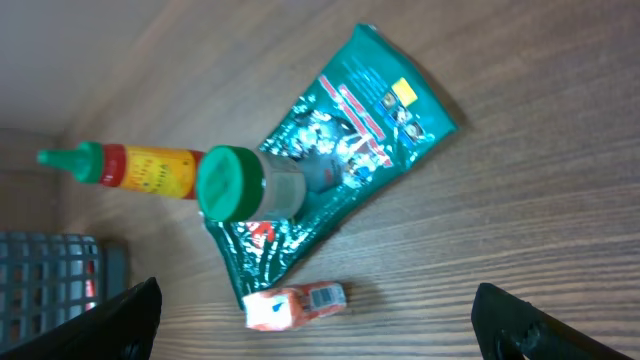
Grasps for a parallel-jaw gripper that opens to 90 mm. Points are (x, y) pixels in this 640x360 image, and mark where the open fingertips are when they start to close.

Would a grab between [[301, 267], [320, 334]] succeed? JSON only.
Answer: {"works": true}

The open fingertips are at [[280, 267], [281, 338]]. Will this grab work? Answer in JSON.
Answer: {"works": true}

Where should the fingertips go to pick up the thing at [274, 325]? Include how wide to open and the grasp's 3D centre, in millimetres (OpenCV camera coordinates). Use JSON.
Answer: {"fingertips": [[288, 271], [298, 336]], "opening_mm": 53, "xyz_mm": [-20, 105, 274]}

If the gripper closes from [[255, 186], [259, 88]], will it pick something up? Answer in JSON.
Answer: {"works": false, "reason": "finger_hits_object"}

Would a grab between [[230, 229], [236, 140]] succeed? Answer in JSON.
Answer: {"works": true}

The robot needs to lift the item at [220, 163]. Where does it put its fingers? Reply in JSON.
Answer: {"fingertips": [[243, 231], [250, 138]]}

